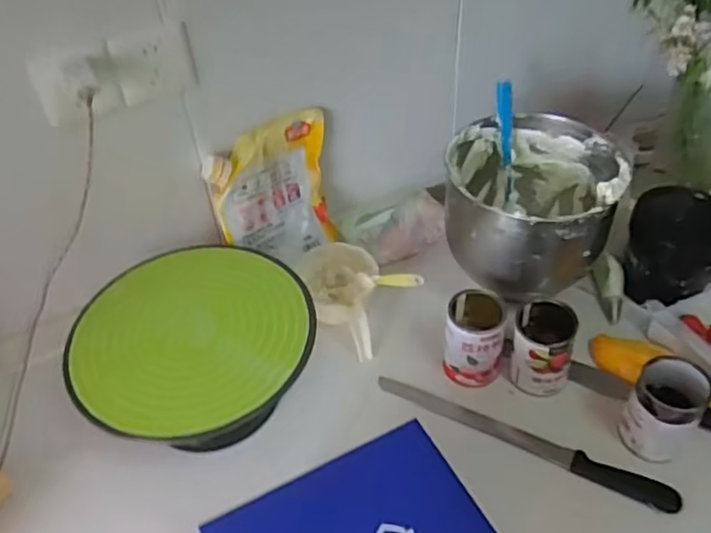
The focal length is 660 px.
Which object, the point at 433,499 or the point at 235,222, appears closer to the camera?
the point at 433,499

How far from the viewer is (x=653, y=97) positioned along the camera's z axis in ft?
3.58

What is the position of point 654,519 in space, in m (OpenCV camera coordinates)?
(0.332, 0.282, 0.736)

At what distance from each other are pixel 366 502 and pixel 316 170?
20.13 inches

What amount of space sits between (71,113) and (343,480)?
0.48 m

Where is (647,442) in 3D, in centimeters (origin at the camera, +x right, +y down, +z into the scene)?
(33.9, 20.5, 76.9)

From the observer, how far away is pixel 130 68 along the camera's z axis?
0.75 meters

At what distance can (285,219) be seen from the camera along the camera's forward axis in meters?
0.96

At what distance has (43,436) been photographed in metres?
0.78

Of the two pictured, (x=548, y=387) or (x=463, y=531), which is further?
(x=548, y=387)

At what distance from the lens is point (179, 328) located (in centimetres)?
76.9

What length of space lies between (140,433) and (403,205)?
51.3 cm

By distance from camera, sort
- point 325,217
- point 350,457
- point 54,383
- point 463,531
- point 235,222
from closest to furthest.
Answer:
point 463,531
point 350,457
point 54,383
point 235,222
point 325,217

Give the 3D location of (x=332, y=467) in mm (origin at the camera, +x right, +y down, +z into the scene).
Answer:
(-22, 186, 613)

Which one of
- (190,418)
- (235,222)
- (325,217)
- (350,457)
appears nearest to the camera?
(350,457)

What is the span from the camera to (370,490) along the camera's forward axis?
23.20 inches

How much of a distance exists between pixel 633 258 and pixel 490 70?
13.89 inches

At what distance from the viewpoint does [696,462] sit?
78.3 centimetres

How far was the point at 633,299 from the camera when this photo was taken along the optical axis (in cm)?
91.6

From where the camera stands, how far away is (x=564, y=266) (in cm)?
86.8

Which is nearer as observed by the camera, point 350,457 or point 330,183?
point 350,457

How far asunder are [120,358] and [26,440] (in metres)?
0.16

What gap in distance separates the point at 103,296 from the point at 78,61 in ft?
0.93
